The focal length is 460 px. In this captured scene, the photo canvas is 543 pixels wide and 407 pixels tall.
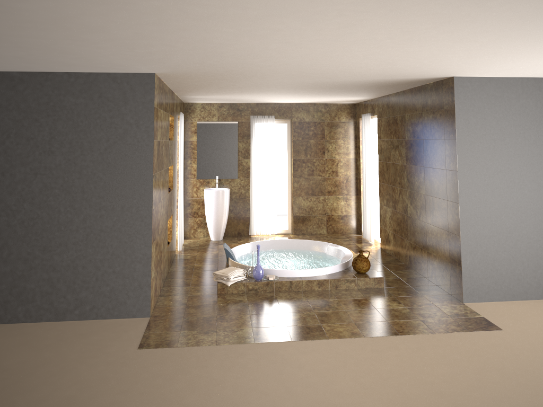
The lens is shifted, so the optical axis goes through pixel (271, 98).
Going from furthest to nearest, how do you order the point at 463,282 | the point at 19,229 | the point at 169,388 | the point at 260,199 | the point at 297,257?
1. the point at 260,199
2. the point at 297,257
3. the point at 463,282
4. the point at 19,229
5. the point at 169,388

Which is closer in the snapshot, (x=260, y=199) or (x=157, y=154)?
(x=157, y=154)

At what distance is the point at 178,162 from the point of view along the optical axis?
8342 mm

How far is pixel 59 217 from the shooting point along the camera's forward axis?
4633 mm

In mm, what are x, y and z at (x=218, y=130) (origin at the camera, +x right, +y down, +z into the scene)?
(-1008, 615, 8670)

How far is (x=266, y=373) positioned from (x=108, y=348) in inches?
56.4

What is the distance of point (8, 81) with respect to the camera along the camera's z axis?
4703 millimetres

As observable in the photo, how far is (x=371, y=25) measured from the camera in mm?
2885

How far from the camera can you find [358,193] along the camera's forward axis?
348 inches

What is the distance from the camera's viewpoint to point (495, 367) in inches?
141

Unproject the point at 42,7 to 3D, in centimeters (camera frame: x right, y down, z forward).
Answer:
(-123, -49, 247)

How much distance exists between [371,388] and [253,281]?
90.8 inches

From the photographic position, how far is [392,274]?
6070mm

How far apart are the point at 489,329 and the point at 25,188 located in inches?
185

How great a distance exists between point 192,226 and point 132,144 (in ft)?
13.6

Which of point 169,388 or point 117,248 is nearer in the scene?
point 169,388

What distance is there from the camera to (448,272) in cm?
532

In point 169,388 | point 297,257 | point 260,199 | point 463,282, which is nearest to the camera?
point 169,388

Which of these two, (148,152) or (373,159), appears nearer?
(148,152)

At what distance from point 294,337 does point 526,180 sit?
314cm

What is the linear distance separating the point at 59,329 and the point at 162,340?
1.07 meters

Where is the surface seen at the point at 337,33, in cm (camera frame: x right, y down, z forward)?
(45, -44, 311)

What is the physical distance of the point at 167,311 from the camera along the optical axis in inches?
189
